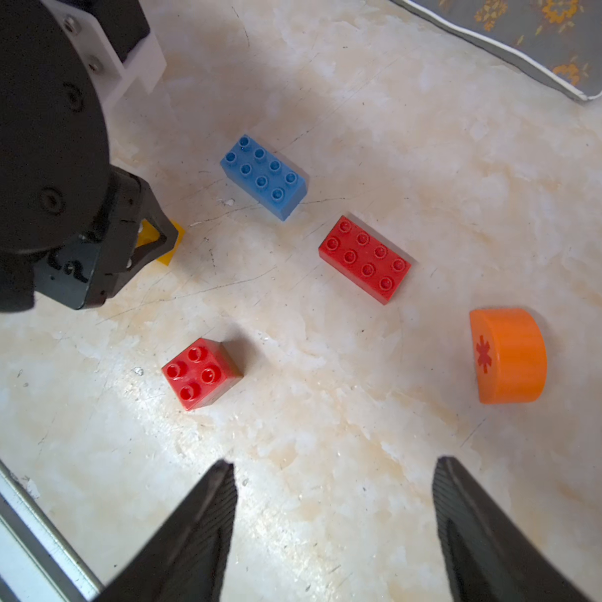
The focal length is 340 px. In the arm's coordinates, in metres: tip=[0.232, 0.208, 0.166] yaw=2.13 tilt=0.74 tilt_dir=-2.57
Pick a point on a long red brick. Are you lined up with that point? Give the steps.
Long red brick: at (364, 259)
Going straight down, the gripper lands at: (333, 432)
Gap right in the picture ≈ 0.022 m
Gap up in the picture ≈ 0.117 m
Picture right, in the arm's axes = (cos(yaw), sin(yaw)) = (cos(2.13), sin(2.13)) = (-0.531, 0.848)
Picture up, in the arm's axes = (-sin(yaw), cos(yaw)) = (-0.848, -0.531)
Move = gap right * picture right + gap up * picture up = 0.022 * (-0.531, 0.848) + 0.117 * (-0.848, -0.531) = (-0.111, -0.043) m
Target = tip + move = (0.232, 0.208) + (-0.111, -0.043) = (0.121, 0.165) m
Length of the move = sqrt((-0.111)^2 + (-0.043)^2) = 0.119 m
Lined up (within 0.02 m)? 0.119 >= 0.02, so no
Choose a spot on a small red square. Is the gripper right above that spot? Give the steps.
Small red square: at (201, 372)
Going straight down, the gripper lands at: (333, 432)
Gap right in the picture ≈ -0.085 m
Gap up in the picture ≈ 0.036 m
Picture right, in the arm's axes = (cos(yaw), sin(yaw)) = (cos(2.13), sin(2.13)) = (-0.531, 0.848)
Picture up, in the arm's axes = (-sin(yaw), cos(yaw)) = (-0.848, -0.531)
Move = gap right * picture right + gap up * picture up = -0.085 * (-0.531, 0.848) + 0.036 * (-0.848, -0.531) = (0.015, -0.091) m
Target = tip + move = (0.232, 0.208) + (0.015, -0.091) = (0.247, 0.117) m
Length of the move = sqrt(0.015^2 + (-0.091)^2) = 0.092 m
Lined up (within 0.02 m)? 0.092 >= 0.02, so no
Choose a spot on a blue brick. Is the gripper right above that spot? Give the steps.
Blue brick: at (263, 177)
Going straight down, the gripper lands at: (333, 432)
Gap right in the picture ≈ -0.058 m
Gap up in the picture ≈ 0.177 m
Picture right, in the arm's axes = (cos(yaw), sin(yaw)) = (cos(2.13), sin(2.13)) = (-0.531, 0.848)
Picture up, in the arm's axes = (-sin(yaw), cos(yaw)) = (-0.848, -0.531)
Move = gap right * picture right + gap up * picture up = -0.058 * (-0.531, 0.848) + 0.177 * (-0.848, -0.531) = (-0.119, -0.143) m
Target = tip + move = (0.232, 0.208) + (-0.119, -0.143) = (0.113, 0.065) m
Length of the move = sqrt((-0.119)^2 + (-0.143)^2) = 0.186 m
Lined up (within 0.02 m)? 0.186 >= 0.02, so no
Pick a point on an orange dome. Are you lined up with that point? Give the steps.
Orange dome: at (510, 356)
Going straight down, the gripper lands at: (333, 432)
Gap right in the picture ≈ 0.115 m
Gap up in the picture ≈ 0.048 m
Picture right, in the arm's axes = (cos(yaw), sin(yaw)) = (cos(2.13), sin(2.13)) = (-0.531, 0.848)
Picture up, in the arm's axes = (-sin(yaw), cos(yaw)) = (-0.848, -0.531)
Move = gap right * picture right + gap up * picture up = 0.115 * (-0.531, 0.848) + 0.048 * (-0.848, -0.531) = (-0.102, 0.072) m
Target = tip + move = (0.232, 0.208) + (-0.102, 0.072) = (0.130, 0.280) m
Length of the move = sqrt((-0.102)^2 + 0.072^2) = 0.125 m
Lined up (within 0.02 m)? 0.125 >= 0.02, so no
